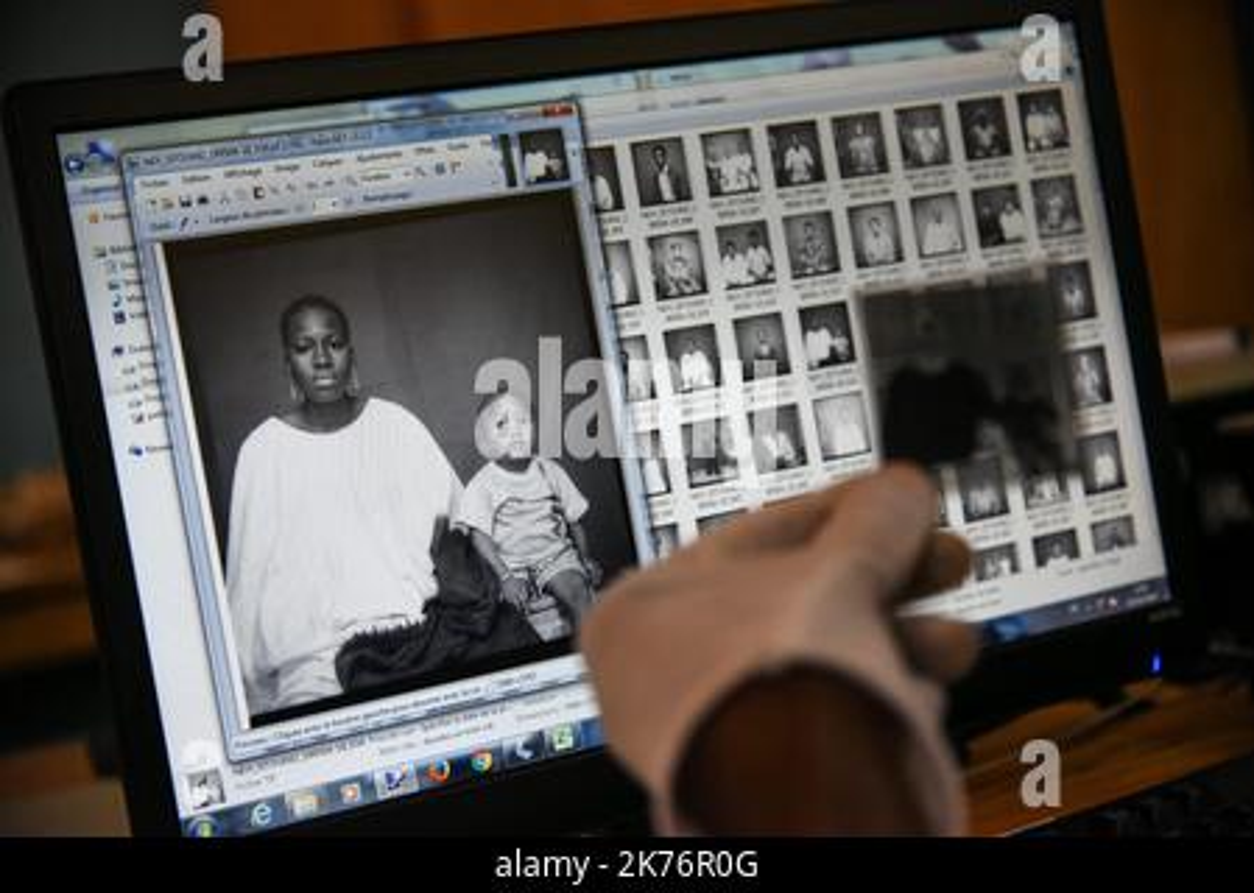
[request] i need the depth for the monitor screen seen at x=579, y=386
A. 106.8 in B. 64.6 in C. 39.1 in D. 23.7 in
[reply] C
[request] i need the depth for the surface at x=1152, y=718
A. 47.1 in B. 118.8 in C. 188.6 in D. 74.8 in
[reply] A
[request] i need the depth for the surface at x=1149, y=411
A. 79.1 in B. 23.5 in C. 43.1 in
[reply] C
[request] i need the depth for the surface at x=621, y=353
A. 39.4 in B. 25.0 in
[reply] A
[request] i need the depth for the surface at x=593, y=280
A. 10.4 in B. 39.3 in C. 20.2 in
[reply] B
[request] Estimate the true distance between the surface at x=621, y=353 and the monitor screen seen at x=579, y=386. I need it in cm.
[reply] 2.5 cm
